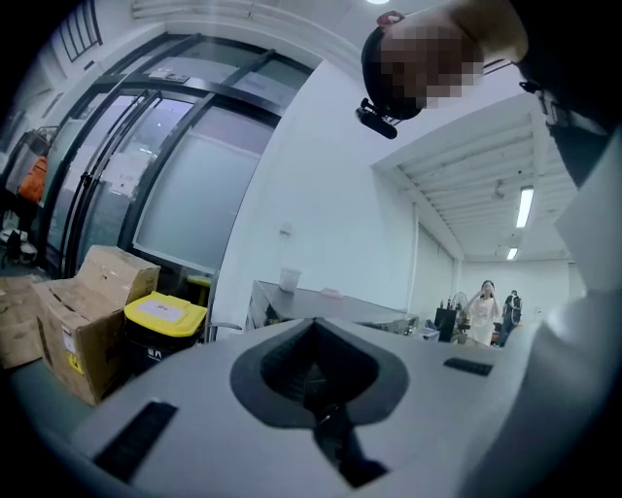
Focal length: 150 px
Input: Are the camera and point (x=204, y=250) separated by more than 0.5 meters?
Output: Yes.
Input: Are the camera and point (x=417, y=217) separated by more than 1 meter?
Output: Yes.
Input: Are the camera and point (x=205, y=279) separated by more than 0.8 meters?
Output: Yes.
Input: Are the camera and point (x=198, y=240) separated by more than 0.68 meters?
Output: Yes.
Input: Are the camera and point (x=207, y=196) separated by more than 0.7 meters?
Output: Yes.
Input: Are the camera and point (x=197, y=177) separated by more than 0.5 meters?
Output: Yes.
